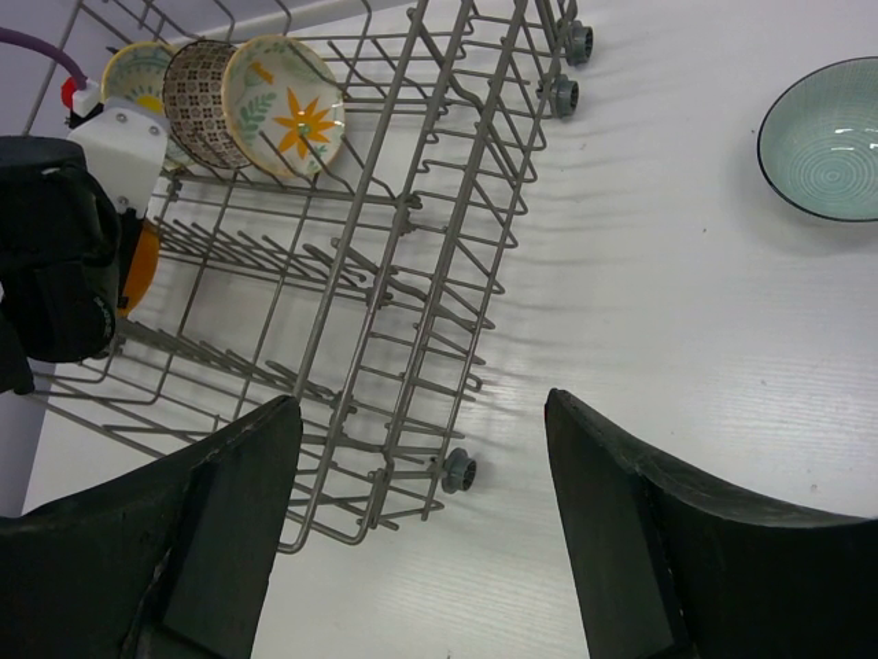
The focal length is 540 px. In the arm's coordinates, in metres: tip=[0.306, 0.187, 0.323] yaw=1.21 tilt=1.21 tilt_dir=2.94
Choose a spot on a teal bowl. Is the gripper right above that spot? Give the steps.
Teal bowl: pixel (818, 133)
Spot straight below the gripper: (591, 463)
Error right in the image ≈ 0.181 m
Error up in the image ≈ 0.212 m
Image right, in the arm's axes = (cos(yaw), sin(yaw)) = (cos(1.21), sin(1.21)) = (0.353, 0.936)
Image up, in the arm's axes = (-sin(yaw), cos(yaw)) = (-0.936, 0.353)
Move = error right × image right + error up × image up = 0.181 × (0.353, 0.936) + 0.212 × (-0.936, 0.353) = (-0.135, 0.244) m
Target = tip + move = (0.306, 0.187) + (-0.135, 0.244) = (0.171, 0.431) m
Length of the move = √((-0.135)² + 0.244²) = 0.279 m
Lined up (within 0.02 m)? 0.279 ≥ 0.02, so no
